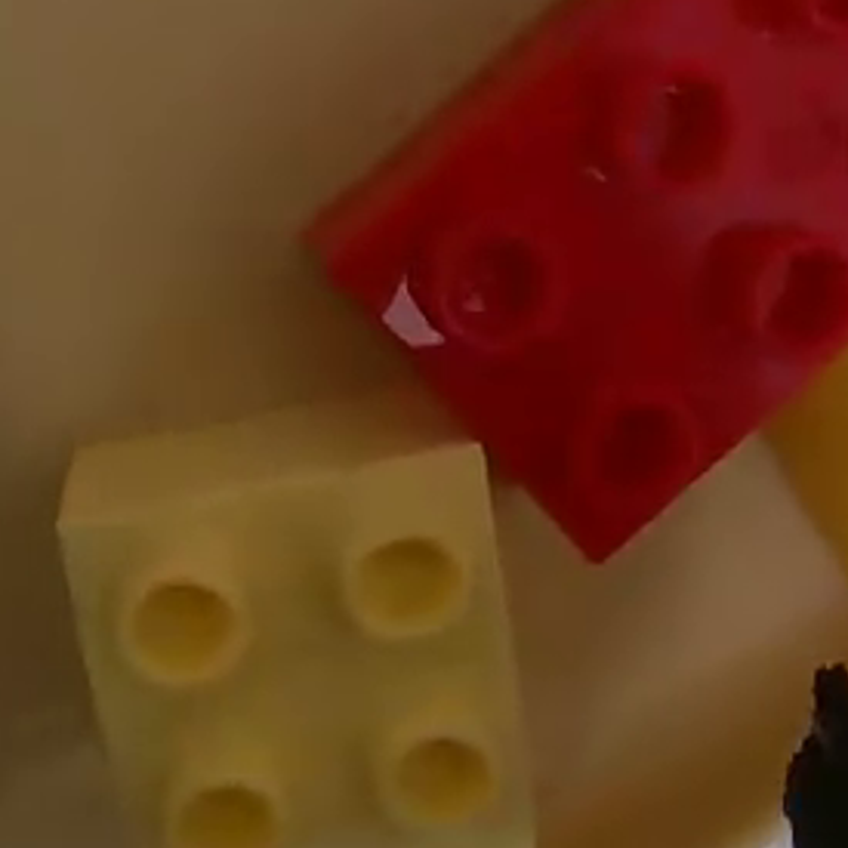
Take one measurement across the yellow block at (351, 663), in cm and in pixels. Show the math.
Real size ~ 3.1 cm
Edges: (100, 709), (507, 636)
Apparent size = sqrt((507 - 100)**2 + (709 - 636)**2) = 413 px
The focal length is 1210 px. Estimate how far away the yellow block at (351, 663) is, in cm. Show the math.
Depth = focal length * real size / apparent size = 1210 * 3.1 / 413 = 9.1 cm
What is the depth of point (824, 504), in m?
0.113
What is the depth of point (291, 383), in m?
0.108
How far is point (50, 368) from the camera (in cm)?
10.5
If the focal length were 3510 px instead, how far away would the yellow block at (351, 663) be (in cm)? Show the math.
Depth = focal length * real size / apparent size = 3510 * 3.1 / 413 = 26.3 cm
